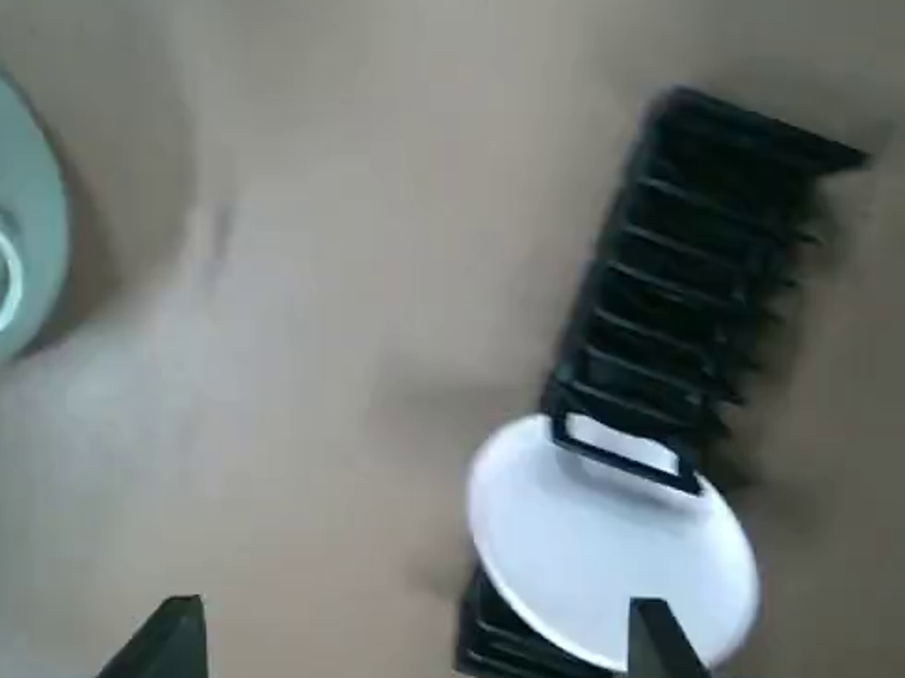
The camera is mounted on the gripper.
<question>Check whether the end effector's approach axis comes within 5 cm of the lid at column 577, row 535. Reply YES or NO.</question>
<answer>NO.</answer>
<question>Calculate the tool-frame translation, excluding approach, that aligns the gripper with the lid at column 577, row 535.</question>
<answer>Go 7.9 cm to the right and 9.3 cm down.</answer>
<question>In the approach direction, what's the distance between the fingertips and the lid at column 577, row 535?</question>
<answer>Something like 28.3 cm.</answer>
